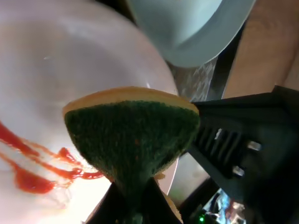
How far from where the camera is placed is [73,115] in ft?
0.236

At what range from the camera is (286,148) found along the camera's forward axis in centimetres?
11.9

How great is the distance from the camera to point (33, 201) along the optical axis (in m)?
0.123

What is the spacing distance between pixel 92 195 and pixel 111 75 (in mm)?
101

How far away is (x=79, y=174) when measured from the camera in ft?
0.471

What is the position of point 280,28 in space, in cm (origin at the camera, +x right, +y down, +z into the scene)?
(24.1, -15.4, 38.9)

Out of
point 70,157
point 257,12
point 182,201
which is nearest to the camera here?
point 70,157

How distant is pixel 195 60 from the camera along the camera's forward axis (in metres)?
0.175

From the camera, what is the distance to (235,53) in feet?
0.895

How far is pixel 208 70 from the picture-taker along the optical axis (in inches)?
9.32

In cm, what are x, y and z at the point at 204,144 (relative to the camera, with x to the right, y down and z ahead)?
(3.8, 2.3, 14.6)

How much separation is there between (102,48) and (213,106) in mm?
83

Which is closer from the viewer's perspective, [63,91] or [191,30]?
[63,91]

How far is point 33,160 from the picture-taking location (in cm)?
11.3

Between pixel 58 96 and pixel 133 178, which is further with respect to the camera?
pixel 58 96
